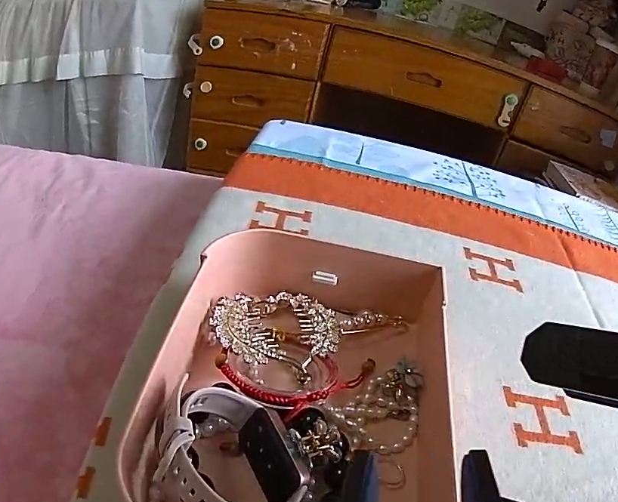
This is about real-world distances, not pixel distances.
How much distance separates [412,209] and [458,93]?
2.594 feet

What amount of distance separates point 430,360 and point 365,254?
71mm

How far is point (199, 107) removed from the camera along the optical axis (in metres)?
1.22

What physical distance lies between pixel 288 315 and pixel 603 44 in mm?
1317

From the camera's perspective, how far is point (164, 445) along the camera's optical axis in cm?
15.6

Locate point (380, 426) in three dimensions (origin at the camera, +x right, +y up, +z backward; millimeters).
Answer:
(34, -87, -218)

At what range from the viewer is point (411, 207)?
1.358 ft

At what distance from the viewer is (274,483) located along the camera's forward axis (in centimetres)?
17.4

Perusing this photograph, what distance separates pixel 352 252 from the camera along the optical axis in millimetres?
265

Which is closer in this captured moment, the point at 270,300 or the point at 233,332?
the point at 233,332

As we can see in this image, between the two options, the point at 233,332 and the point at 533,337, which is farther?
the point at 233,332

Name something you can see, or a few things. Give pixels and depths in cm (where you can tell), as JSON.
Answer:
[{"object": "white-strap smartwatch", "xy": [234, 455], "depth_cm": 19.6}, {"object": "rhinestone leaf hairpiece", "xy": [271, 320], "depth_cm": 26.6}, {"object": "pink open box", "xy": [449, 365]}, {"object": "wooden desk", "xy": [415, 71], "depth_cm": 106.5}, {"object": "red cord bracelet", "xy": [279, 381]}]

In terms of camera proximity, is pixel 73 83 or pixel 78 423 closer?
pixel 78 423

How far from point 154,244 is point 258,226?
0.742ft

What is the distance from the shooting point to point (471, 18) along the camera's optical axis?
1.41 metres

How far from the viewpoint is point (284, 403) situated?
20.3 cm

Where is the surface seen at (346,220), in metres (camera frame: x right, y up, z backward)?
(0.030, 0.025, -0.379)

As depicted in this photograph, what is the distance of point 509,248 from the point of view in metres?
0.39
